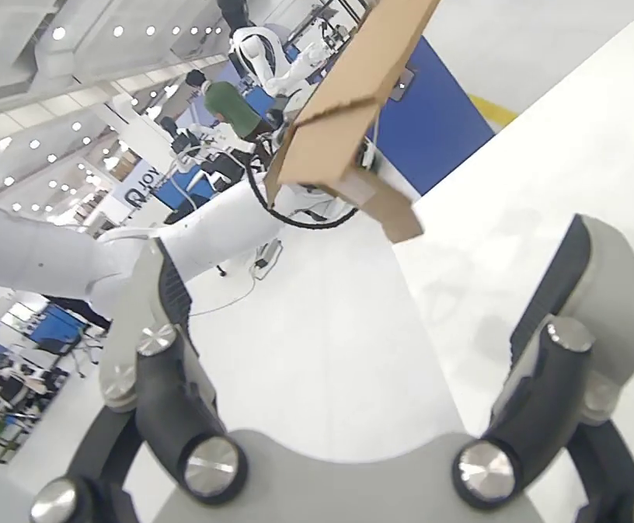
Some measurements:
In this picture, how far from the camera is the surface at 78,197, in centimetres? 636.0 cm
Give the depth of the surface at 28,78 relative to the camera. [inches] 221.1 in
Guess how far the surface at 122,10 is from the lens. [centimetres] 583.1 cm
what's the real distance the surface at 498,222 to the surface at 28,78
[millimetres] 7574 mm
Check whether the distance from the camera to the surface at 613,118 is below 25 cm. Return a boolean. False
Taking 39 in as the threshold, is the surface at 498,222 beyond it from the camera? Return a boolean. False
